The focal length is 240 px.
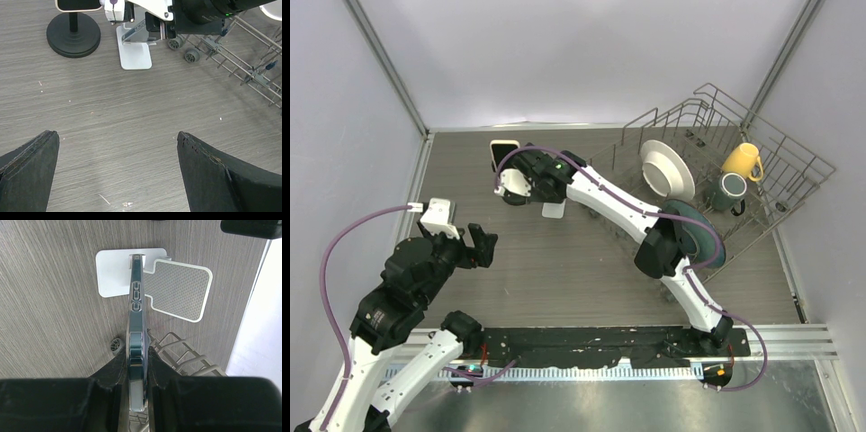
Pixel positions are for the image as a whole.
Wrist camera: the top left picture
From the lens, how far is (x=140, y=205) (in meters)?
0.397

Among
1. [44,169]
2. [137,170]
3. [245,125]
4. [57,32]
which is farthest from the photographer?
[245,125]

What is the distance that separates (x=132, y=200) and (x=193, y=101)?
231 mm

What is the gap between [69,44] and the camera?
1.520 ft

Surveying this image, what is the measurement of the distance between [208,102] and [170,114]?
92 millimetres

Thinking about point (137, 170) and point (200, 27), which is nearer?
point (200, 27)

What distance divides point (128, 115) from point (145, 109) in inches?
1.48

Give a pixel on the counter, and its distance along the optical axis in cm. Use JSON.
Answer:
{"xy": [2, 92], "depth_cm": 41.3}

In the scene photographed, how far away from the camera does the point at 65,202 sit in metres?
0.371

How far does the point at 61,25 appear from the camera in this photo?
0.470m

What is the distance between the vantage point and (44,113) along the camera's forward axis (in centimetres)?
41.7

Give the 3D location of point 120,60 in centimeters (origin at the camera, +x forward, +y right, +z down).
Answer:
(49.2, -4.4, -9.4)

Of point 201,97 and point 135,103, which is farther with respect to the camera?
point 201,97

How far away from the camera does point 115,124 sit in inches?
17.33

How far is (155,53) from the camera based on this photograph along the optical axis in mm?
521

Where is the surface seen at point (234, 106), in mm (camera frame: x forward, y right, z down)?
(515, 198, 0)

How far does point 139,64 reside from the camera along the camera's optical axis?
19.47 inches

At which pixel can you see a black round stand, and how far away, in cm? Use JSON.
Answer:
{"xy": [73, 34], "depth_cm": 47.1}

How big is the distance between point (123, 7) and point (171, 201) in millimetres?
331
